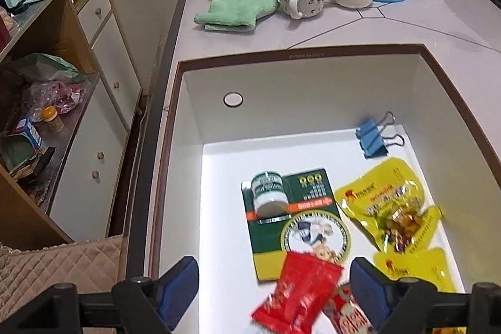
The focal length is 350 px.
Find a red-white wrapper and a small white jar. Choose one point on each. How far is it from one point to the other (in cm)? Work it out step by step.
Red-white wrapper: pixel (352, 319), depth ≈ 25.2 cm
Small white jar: pixel (268, 195), depth ≈ 31.7 cm
Gap across the image ≈ 11.5 cm
Depth gap = 31.7 - 25.2 = 6.5 cm
Total distance = sqrt(gap across the image^2 + depth gap^2) = sqrt(11.5^2 + 6.5^2) = 13.2 cm
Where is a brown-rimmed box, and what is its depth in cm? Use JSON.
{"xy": [305, 54], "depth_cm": 31.3}
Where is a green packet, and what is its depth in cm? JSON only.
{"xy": [305, 237], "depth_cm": 31.9}
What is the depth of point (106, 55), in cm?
111.2
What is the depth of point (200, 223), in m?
0.335
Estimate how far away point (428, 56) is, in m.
0.304
